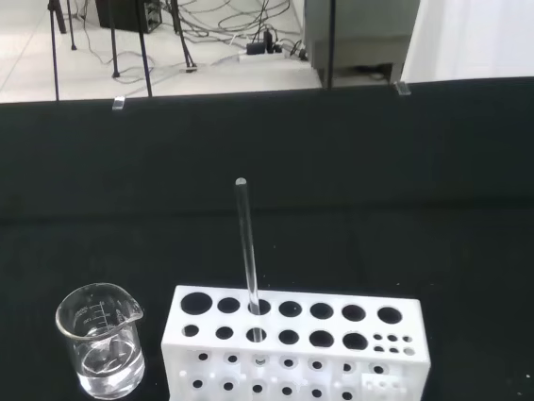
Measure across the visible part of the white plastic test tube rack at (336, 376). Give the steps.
Actual size: about 22.5 cm
Edges: (164, 357), (427, 376)
Apparent size = sqrt((427 - 164)^2 + (376 - 357)^2) = 264 px
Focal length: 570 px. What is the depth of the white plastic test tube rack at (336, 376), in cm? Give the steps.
Distance = focal length * actual size / apparent size = 570 * 22.5 / 264 = 48.6 cm
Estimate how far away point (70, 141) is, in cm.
91.4
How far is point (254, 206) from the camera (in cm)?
77.6
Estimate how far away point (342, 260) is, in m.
0.693
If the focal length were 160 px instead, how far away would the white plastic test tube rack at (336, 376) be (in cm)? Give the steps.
Distance = focal length * actual size / apparent size = 160 * 22.5 / 264 = 13.6 cm
